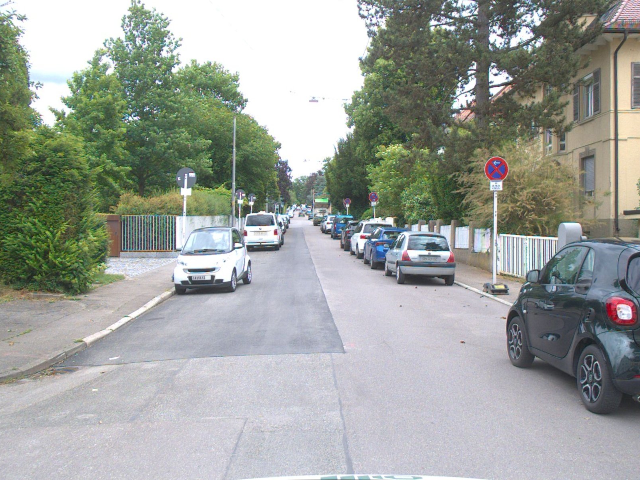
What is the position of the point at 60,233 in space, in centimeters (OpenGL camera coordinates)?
(-551, 13, -1387)

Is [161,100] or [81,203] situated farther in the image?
[161,100]

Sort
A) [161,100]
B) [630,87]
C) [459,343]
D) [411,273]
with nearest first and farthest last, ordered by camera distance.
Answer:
[459,343]
[411,273]
[630,87]
[161,100]

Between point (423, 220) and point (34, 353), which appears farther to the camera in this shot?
point (423, 220)

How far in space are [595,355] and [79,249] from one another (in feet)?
38.5

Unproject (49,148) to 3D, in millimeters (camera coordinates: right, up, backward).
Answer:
(-5869, 1895, -14196)

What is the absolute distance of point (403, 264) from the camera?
700 inches

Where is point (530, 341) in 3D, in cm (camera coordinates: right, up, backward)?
(244, -111, -741)

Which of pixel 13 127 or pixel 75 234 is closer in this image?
pixel 13 127

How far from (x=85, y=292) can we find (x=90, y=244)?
107 centimetres

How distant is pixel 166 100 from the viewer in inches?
1595

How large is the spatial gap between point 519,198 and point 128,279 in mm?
12371

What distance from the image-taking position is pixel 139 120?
143ft

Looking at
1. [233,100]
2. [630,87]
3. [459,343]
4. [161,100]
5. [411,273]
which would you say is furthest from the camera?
[233,100]

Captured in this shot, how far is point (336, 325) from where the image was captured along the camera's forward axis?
1035cm

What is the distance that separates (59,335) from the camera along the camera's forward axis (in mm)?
9930

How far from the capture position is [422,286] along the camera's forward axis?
17.3 metres

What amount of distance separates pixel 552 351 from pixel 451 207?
19584 millimetres

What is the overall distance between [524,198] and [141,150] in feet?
83.4

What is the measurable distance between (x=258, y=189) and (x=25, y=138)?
152ft

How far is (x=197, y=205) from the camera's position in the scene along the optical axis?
33552mm

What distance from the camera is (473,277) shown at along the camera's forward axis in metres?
20.3

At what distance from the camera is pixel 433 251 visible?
58.1ft
